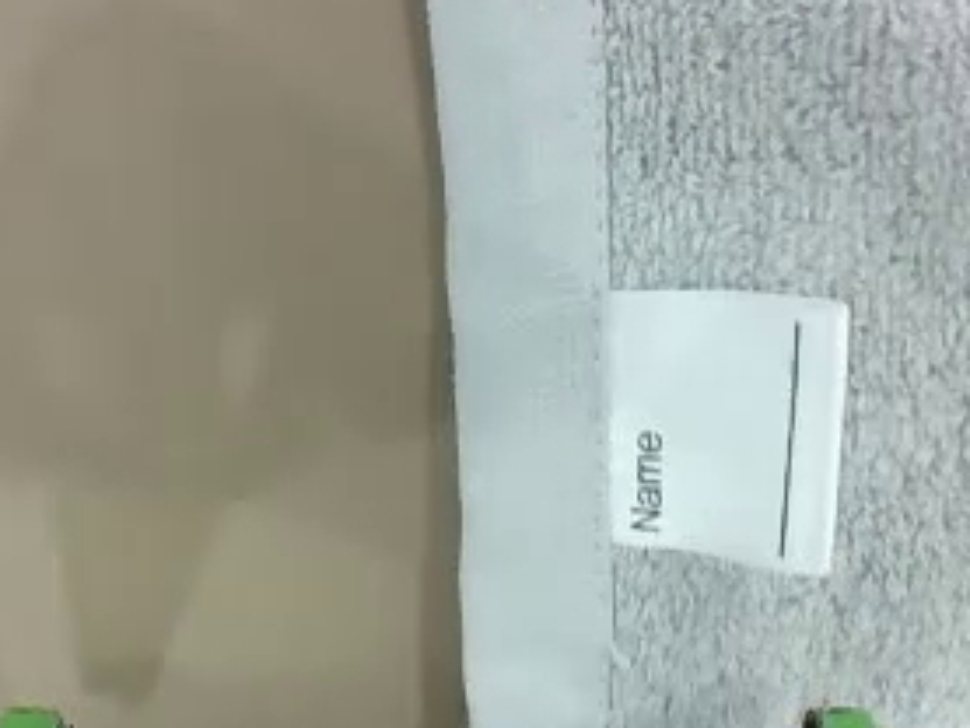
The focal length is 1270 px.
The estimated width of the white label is 1.0in.
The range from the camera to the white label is 5.4in.
